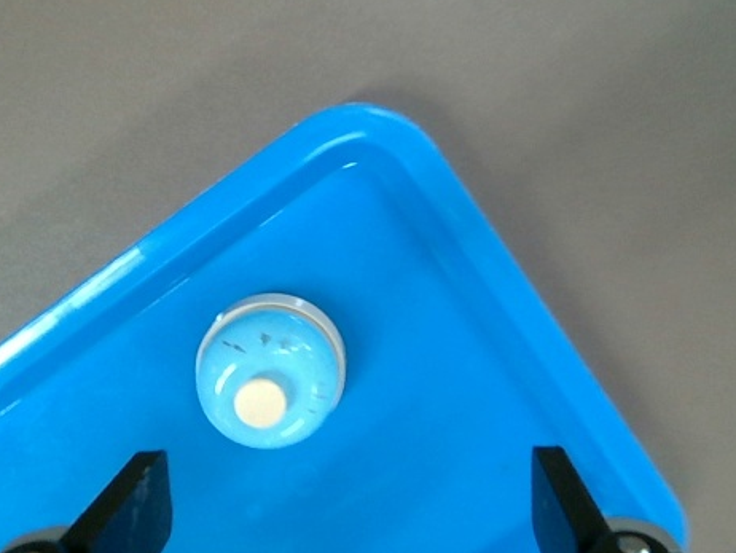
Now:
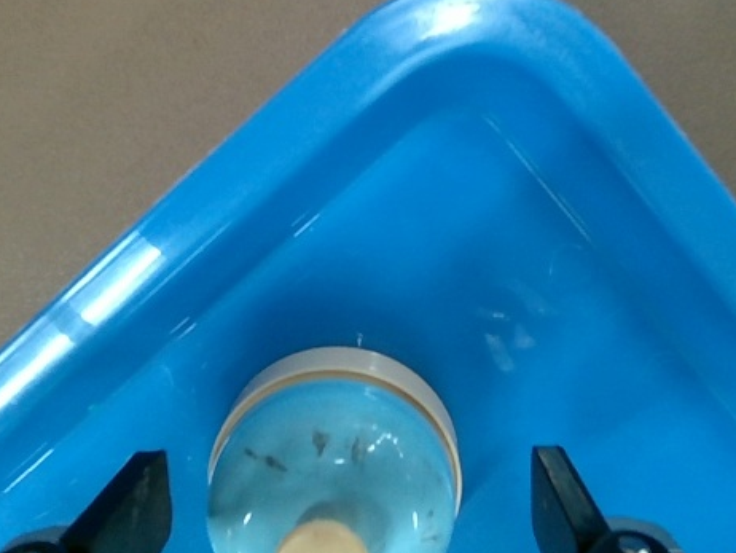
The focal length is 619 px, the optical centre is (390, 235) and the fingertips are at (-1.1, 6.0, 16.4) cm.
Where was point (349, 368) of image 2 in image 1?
[284, 305]
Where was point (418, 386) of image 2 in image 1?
[322, 317]
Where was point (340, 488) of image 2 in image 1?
[274, 365]
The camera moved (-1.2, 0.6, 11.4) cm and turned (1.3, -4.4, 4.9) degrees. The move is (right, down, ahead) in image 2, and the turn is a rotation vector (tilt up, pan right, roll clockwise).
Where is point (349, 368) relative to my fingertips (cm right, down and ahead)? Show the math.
Same point in image 1: (284, 305)
Lens distortion: small
With the camera's turn undone = (284, 305) rotated by (-1.3, 4.4, -4.9) degrees = (339, 325)
Shift in y = 325 - 368 = -43 px
Pixels from centre = 325 - 235 = 90 px
Depth = (focal length * move down - pixels from centre * move ahead) / shift = (619 * 0.6 - 90 * 11.4) / (-43) = (371.4 - 1026) / (-43) = -654.6 / (-43) = 15.2 cm
Right of the camera = (x - centre x) * depth / focal length = (349 - 390) * 15.2 / 619 = -1.0 cm
Down from the camera = (y - centre y) * depth / focal length = (368 - 235) * 15.2 / 619 = 3.3 cm
From the fingertips = (right, down, depth) - fingertips = (-1.0, 3.3, 15.2) - (-1.1, 6.0, 16.4) = (0.1, -2.7, -1.2) cm
Between the fingers? no
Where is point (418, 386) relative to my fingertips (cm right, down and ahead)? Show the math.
Same point in image 1: (322, 317)
Lens distortion: small
With the camera's turn undone = (322, 317) rotated by (-1.3, 4.4, -4.9) degrees = (377, 334)
Shift in y = 334 - 386 = -52 px
Pixels from centre = 334 - 235 = 99 px
Depth = (focal length * move down - pixels from centre * move ahead) / shift = (619 * 0.6 - 99 * 11.4) / (-52) = (371.4 - 1128.6) / (-52) = -757.2 / (-52) = 14.6 cm
Right of the camera = (x - centre x) * depth / focal length = (418 - 390) * 14.6 / 619 = 0.7 cm
Down from the camera = (y - centre y) * depth / focal length = (386 - 235) * 14.6 / 619 = 3.6 cm
From the fingertips = (right, down, depth) - fingertips = (0.7, 3.6, 14.6) - (-1.1, 6.0, 16.4) = (1.8, -2.4, -1.8) cm
Between the fingers? no
